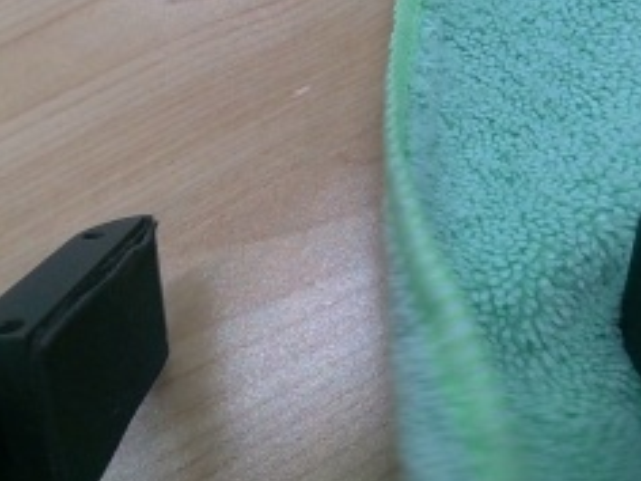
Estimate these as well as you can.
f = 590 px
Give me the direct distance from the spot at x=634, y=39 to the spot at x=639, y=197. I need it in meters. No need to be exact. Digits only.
0.03
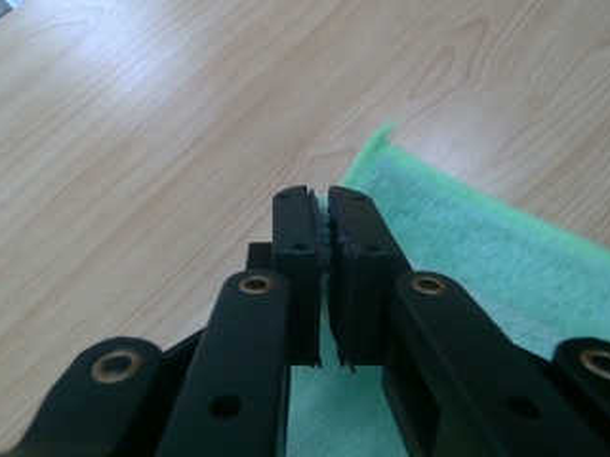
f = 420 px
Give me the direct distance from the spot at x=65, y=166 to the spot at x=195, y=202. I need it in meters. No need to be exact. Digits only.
0.07
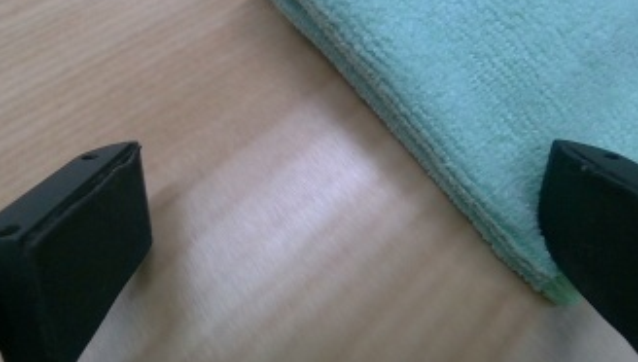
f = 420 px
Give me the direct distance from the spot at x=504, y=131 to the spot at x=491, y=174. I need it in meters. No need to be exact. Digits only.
0.01
